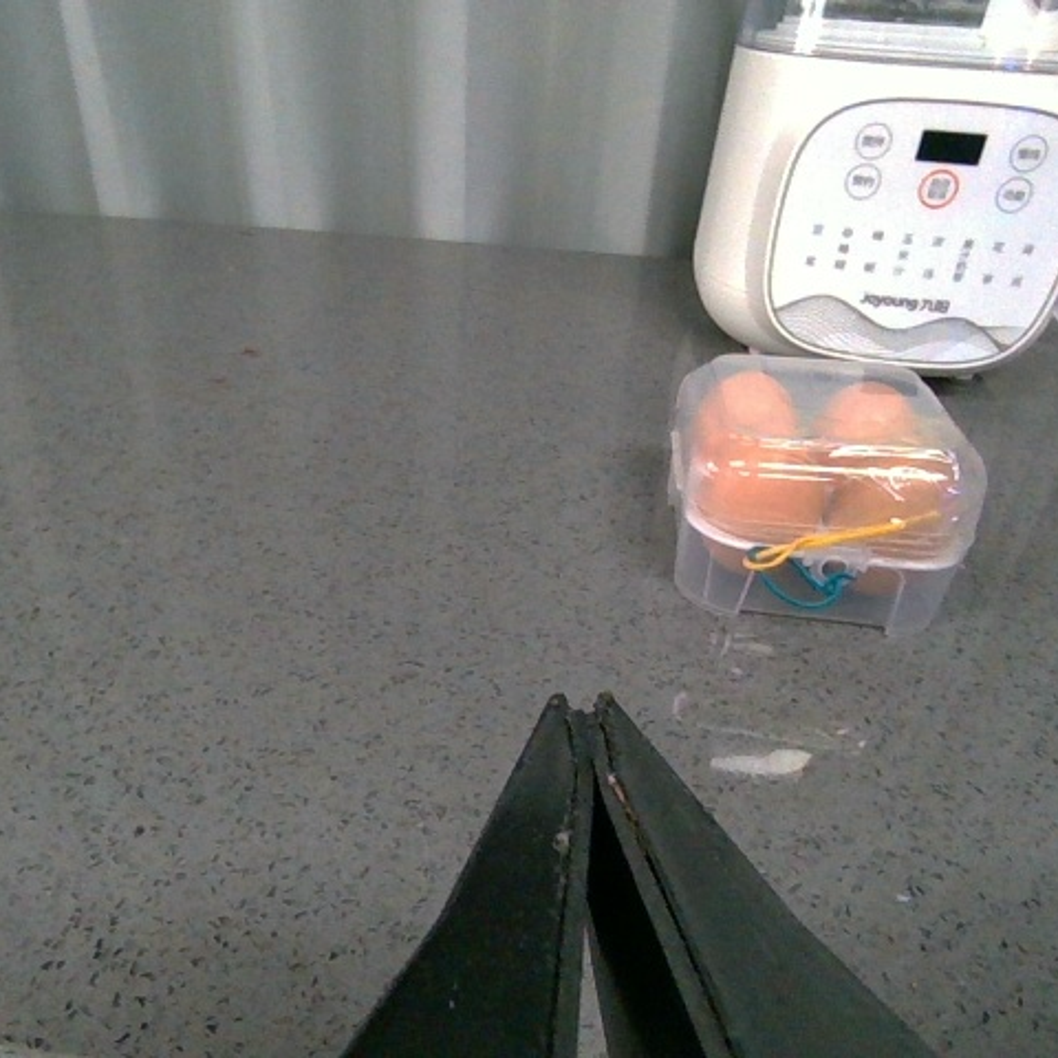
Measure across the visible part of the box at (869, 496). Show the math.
Physical size: about 10.6 cm
Edges: (669, 475), (982, 509)
Size in pixels = sqrt((982 - 669)^2 + (509 - 475)^2) = 315 px
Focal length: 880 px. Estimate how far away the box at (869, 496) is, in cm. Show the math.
Depth = focal length * physical size / size in pixels = 880 * 10.6 / 315 = 29.6 cm
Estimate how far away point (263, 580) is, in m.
0.325
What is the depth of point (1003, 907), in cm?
22.3
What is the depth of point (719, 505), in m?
0.306
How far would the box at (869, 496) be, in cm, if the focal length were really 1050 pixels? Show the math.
Depth = focal length * physical size / size in pixels = 1050 * 10.6 / 315 = 35.3 cm
